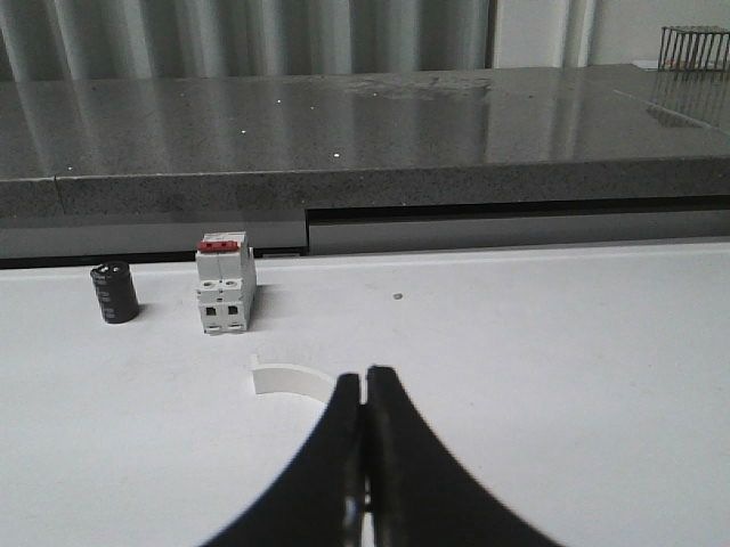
Q1. Between the spot at pixel x=703, y=471 and the spot at pixel x=326, y=475, which is at greater depth?
A1. the spot at pixel x=703, y=471

Q2. I need to know: is the spot at pixel x=698, y=266 over 100 centimetres from the camera?
A2. no

Q3. The spot at pixel x=566, y=254 and the spot at pixel x=629, y=52: which is further from the camera?
A3. the spot at pixel x=629, y=52

Q4. What is the true 3D distance from the spot at pixel x=703, y=471 to the spot at pixel x=629, y=52?
A4. about 97.8 centimetres

